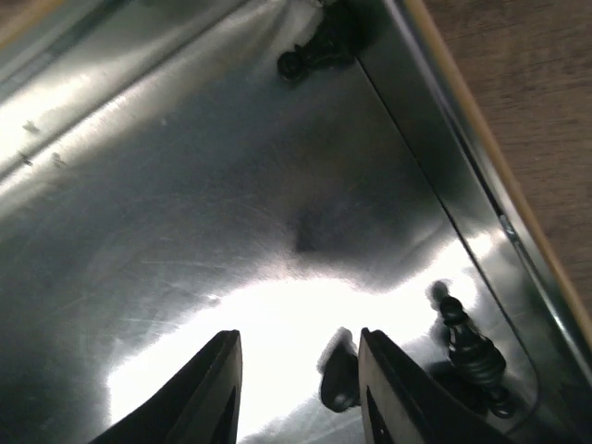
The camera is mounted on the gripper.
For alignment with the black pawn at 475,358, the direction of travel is right.
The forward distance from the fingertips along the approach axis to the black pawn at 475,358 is 1.7 centimetres.
